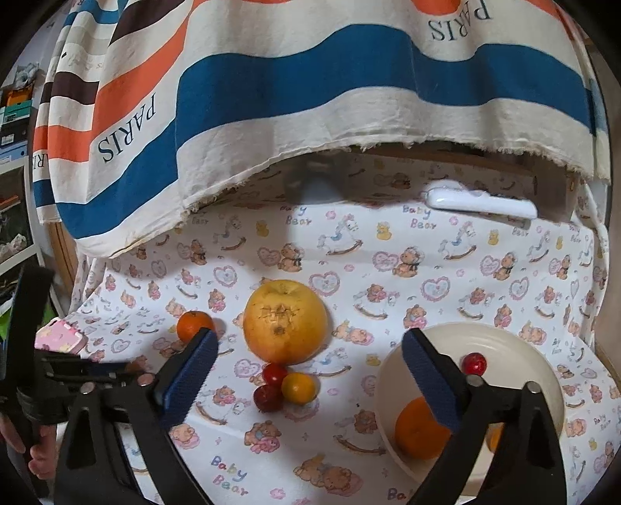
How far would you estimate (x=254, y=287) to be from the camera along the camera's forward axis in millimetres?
304

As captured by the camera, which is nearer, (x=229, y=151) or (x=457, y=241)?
(x=229, y=151)

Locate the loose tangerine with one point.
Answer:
(194, 324)

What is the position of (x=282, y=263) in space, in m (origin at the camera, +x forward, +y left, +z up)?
(0.280, 0.033, -0.002)

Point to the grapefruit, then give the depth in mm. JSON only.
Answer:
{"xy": [285, 322], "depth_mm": 205}

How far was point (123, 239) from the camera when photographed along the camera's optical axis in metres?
0.245

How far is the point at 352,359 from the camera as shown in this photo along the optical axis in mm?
234

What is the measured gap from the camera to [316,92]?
17.6cm

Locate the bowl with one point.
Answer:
(516, 345)

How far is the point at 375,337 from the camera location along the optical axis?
0.861ft

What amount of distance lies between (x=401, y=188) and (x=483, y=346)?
0.227 meters

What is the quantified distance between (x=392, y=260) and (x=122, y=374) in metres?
0.298

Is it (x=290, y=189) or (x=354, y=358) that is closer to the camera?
(x=354, y=358)

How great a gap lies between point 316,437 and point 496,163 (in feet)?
1.518

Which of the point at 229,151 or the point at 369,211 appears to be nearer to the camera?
the point at 229,151

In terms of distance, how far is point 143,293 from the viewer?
0.342 meters

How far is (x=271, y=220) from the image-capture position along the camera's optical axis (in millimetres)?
260

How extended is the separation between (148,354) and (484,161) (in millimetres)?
586

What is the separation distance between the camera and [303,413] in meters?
0.176

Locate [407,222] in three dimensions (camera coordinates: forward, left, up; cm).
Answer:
(22.9, -10.0, 4.1)

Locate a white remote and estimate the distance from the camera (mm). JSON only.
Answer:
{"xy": [481, 202], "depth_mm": 197}
